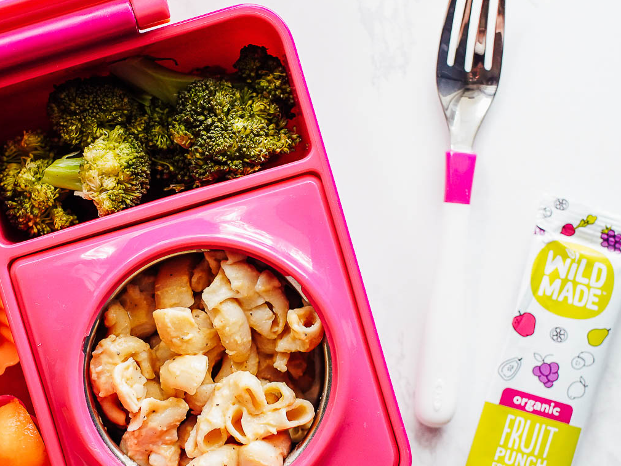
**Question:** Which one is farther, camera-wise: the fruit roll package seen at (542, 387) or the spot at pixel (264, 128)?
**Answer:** the fruit roll package seen at (542, 387)

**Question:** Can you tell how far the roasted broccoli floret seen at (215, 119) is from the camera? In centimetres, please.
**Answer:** approximately 39.7 centimetres

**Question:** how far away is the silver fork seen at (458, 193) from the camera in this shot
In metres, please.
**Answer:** approximately 0.453 metres

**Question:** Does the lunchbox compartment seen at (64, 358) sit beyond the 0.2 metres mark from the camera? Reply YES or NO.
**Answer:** YES

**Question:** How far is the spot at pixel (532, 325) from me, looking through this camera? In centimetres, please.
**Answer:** approximately 46.2 centimetres

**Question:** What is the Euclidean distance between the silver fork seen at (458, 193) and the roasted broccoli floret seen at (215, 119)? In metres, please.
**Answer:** approximately 0.121 metres

